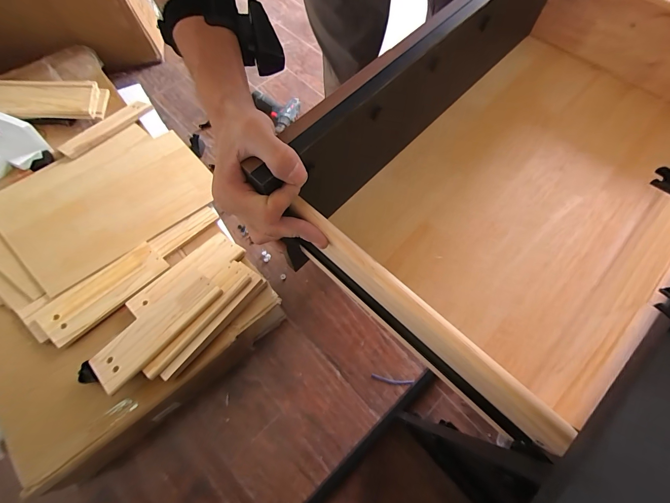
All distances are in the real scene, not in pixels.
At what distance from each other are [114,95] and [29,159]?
13.42 inches

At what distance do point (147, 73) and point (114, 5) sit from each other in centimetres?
20.5

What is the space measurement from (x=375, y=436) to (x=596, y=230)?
590 millimetres

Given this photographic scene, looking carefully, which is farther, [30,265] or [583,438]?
[30,265]

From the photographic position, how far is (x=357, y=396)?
78.8 cm

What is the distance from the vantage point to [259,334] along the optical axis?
83.8cm

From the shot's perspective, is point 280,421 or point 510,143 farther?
point 280,421

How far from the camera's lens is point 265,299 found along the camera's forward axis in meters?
0.765

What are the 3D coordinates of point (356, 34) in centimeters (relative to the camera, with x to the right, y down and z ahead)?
(3.4, -34.5, 49.6)

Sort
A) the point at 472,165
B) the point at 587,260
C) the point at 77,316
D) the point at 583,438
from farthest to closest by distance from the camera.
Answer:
the point at 77,316, the point at 472,165, the point at 587,260, the point at 583,438

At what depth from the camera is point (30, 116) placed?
922 mm

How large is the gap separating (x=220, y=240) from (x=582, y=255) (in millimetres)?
790

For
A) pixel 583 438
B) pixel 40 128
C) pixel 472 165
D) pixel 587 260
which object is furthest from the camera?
pixel 40 128

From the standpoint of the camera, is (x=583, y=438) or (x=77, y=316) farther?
(x=77, y=316)

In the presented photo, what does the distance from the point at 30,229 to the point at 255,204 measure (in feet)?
2.914

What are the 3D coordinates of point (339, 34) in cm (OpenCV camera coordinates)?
(0.8, -34.3, 49.1)

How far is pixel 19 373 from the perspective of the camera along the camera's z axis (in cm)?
68.1

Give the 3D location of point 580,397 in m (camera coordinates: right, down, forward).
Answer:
(0.185, 0.110, 0.235)

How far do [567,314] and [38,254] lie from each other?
3.549ft

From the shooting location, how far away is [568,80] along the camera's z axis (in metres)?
0.480

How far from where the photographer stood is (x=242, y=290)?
2.471 feet

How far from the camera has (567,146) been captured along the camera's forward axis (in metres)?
0.429

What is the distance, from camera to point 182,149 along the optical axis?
101.6cm
